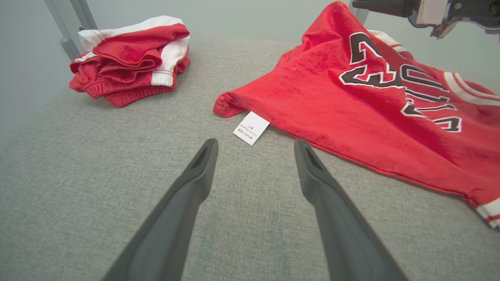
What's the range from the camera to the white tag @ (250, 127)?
20.2 centimetres

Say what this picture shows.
A gripper's two fingers reach over a grey surface towards a red jersey-like garment with a white tag, with a folded red and white garment at the upper left.

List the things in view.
A folded red and white garment, a spread-out red garment with black and white lettering, a white tag, two dark gripper fingers and part of a mechanical device at the top right.

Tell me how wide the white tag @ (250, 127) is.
2.6 centimetres

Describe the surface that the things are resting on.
A flat, grey, fabric-like surface.

